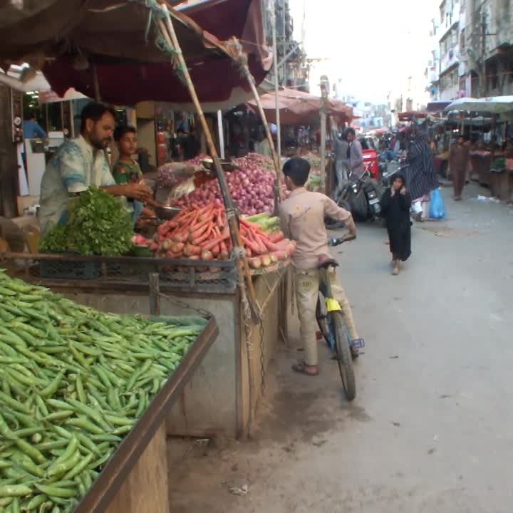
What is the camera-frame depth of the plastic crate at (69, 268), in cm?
395.9
